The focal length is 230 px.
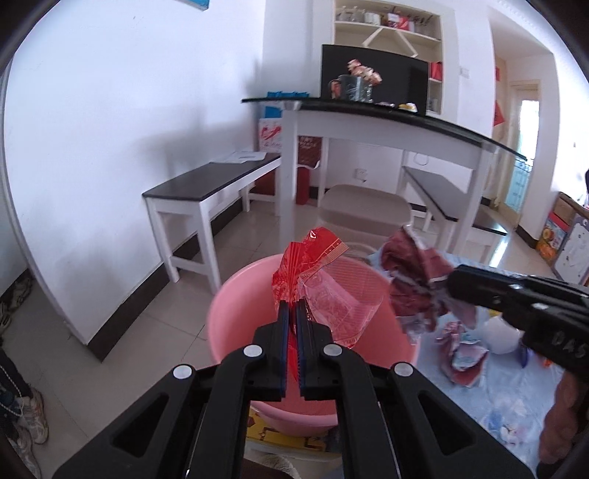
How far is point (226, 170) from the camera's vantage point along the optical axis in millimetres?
1004

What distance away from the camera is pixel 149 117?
654mm

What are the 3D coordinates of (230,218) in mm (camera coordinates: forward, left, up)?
(1553, 437, 222)

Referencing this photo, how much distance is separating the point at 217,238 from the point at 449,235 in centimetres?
124.8

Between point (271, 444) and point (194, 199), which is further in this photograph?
point (194, 199)

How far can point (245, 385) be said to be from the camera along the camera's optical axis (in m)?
0.065

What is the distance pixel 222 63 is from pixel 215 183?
0.859 m

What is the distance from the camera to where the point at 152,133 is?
0.705 m

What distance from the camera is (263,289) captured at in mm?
305

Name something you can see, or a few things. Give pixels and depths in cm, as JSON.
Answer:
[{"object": "pink bucket", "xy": [236, 321], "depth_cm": 26.8}, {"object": "red wrapper", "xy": [317, 279], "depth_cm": 16.9}]

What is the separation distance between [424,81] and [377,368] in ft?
5.539

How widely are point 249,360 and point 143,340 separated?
2.959 feet

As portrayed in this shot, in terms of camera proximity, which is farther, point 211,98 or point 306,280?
point 211,98

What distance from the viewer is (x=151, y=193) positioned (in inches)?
29.80

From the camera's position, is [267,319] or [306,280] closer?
[306,280]

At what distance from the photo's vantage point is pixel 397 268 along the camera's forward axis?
5.73 inches

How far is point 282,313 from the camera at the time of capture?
0.364ft

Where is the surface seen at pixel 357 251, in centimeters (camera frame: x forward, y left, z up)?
(58.0, -16.9, -0.4)
